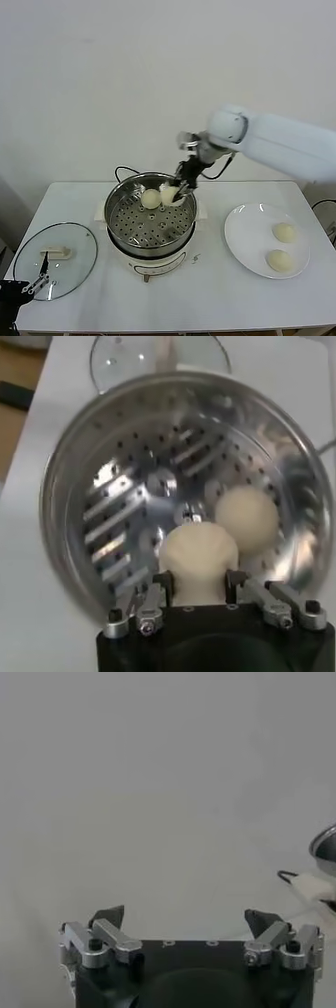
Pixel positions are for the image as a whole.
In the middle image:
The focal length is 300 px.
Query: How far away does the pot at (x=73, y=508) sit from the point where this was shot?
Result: About 0.323m.
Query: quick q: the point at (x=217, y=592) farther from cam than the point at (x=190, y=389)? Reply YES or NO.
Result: NO.
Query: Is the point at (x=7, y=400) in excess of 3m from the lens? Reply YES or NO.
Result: NO.
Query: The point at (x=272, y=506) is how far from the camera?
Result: About 0.316m.
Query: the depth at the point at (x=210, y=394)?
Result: About 0.346m.
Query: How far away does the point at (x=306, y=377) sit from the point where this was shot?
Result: About 0.618m.
